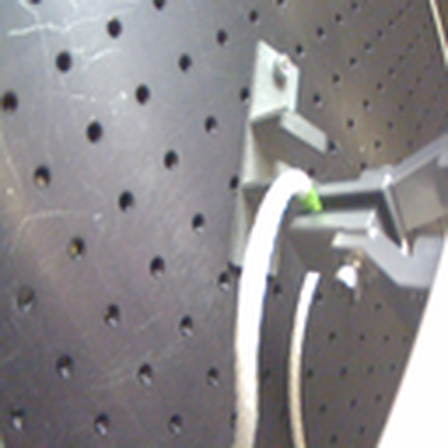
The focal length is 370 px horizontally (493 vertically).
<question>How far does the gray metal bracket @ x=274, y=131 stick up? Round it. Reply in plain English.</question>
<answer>Its top is 1 in up.</answer>
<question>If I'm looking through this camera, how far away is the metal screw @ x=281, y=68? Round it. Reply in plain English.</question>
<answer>The camera is 7 in from the metal screw @ x=281, y=68.</answer>
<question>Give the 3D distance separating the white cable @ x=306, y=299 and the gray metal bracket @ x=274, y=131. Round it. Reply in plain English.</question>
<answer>Close to 3 in.</answer>
